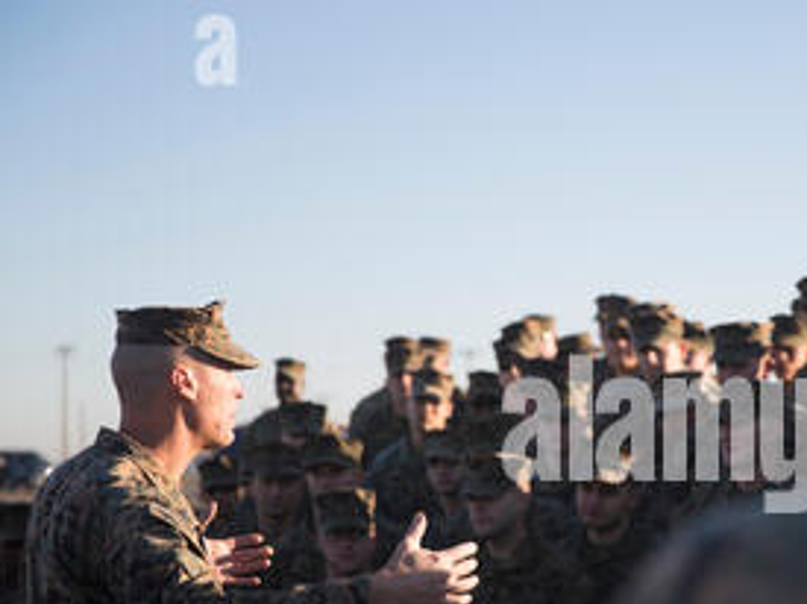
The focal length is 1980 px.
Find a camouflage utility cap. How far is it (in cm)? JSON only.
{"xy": [186, 332], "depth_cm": 358.8}
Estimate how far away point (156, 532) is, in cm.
326.1
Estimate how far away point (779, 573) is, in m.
1.798
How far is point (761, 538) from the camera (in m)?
1.814
